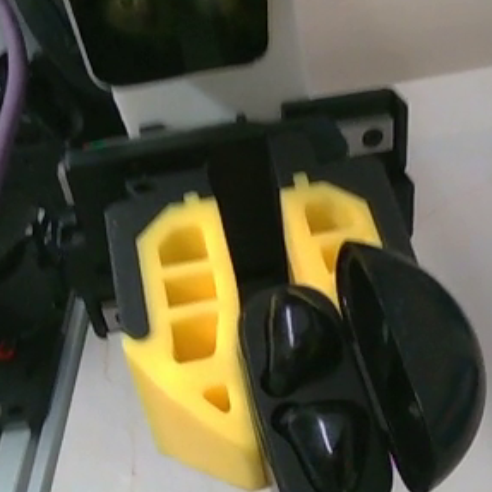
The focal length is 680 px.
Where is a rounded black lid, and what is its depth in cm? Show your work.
Pixel: (415, 360)
Endpoints: (382, 250), (457, 464)
Size in pixels = √((457 - 382)² + (464 - 250)²) = 227 px
True size ≈ 3.9 cm
Depth = focal length × true size / size in pixels = 680 × 3.9 / 227 = 11.7 cm
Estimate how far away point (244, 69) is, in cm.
17.6
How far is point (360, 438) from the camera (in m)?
0.111
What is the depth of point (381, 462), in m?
0.112
